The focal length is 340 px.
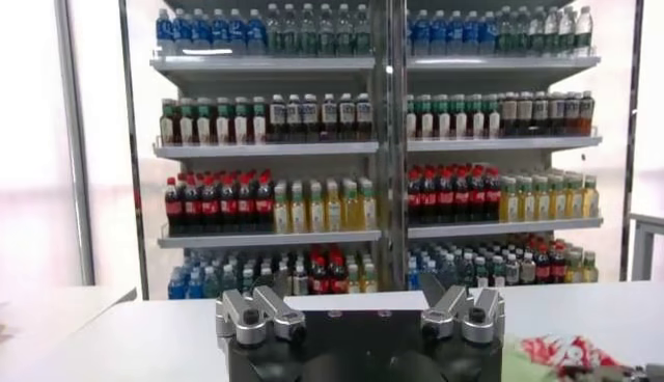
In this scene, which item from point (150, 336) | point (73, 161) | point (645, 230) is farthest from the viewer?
point (73, 161)

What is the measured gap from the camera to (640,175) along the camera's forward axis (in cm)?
222.8

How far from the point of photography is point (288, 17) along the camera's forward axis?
1421mm

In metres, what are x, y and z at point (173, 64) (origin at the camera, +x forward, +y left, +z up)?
(1.337, 0.634, 0.504)

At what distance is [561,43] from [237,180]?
1568 mm

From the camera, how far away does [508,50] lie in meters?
1.495

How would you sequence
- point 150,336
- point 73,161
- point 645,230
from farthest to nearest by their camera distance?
point 73,161 > point 645,230 > point 150,336

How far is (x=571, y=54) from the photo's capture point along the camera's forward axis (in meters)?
1.543

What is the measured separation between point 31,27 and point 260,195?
1597 millimetres

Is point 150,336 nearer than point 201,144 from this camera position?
Yes

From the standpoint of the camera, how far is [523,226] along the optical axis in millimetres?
1458

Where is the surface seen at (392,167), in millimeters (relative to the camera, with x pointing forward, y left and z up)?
(1329, -230, 97)

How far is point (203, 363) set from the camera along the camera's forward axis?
42.2 cm

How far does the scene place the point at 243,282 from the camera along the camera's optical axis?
1.410 metres

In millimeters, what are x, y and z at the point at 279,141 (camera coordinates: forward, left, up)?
(1412, 225, 211)

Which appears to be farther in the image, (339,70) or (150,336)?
(339,70)

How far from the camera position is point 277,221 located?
1401 millimetres

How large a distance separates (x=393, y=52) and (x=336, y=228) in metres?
0.729

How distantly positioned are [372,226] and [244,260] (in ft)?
1.991

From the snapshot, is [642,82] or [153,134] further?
[642,82]

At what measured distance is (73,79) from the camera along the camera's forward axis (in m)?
1.837

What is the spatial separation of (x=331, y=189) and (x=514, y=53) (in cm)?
101.7

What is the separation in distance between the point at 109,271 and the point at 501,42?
246.3cm
